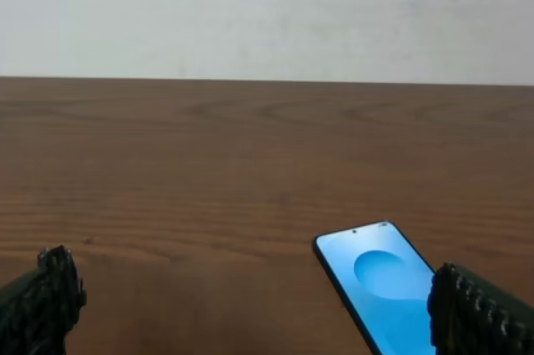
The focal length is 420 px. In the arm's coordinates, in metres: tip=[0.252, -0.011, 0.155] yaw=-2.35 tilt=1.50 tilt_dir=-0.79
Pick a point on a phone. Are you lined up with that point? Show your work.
Phone: pixel (386, 291)
Where the gripper would land if lowered vertically: below the picture
Offset right in the picture ≈ 0.102 m
Offset up in the picture ≈ 0.133 m
Picture right, in the arm's axes = (cos(yaw), sin(yaw)) = (cos(-2.35), sin(-2.35)) = (-0.703, -0.711)
Picture up, in the arm's axes = (-sin(yaw), cos(yaw)) = (0.711, -0.703)
Move = offset right × picture right + offset up × picture up = 0.102 × (-0.703, -0.711) + 0.133 × (0.711, -0.703) = (0.023, -0.166) m
Goal = tip + move = (0.252, -0.011) + (0.023, -0.166) = (0.275, -0.177) m
Length of the move = √(0.023² + (-0.166)²) = 0.168 m
Lined up (within 0.02 m)? 0.168 ≥ 0.02, so no
